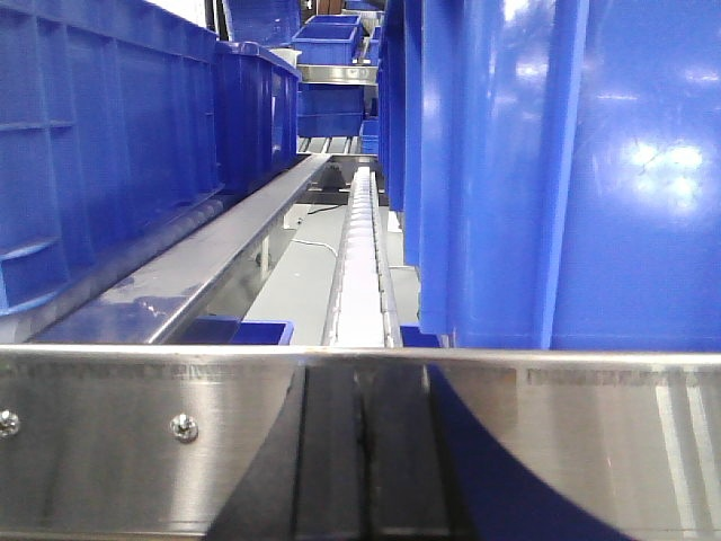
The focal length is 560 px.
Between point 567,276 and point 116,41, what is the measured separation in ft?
0.968

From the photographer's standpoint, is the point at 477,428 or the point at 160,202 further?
the point at 160,202

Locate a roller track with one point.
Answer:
(361,259)

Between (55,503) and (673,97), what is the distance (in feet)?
0.823

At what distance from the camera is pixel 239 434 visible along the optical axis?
0.652ft

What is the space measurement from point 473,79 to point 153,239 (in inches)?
10.81

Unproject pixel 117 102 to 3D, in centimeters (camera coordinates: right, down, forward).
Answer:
(-14.8, -9.2, 34.4)

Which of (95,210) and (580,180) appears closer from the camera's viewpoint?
(580,180)

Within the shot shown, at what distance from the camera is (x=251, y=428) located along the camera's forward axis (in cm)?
19.9

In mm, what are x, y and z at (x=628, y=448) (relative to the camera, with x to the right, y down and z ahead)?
(94, 69, 197)

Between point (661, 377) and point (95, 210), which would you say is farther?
point (95, 210)

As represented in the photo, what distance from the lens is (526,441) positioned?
7.63 inches

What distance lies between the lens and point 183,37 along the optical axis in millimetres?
469

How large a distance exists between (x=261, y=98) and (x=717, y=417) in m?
0.627

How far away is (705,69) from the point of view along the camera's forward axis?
186 millimetres

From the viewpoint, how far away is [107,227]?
0.333 meters

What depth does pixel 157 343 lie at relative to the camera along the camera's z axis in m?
0.237

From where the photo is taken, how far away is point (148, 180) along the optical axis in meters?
0.407
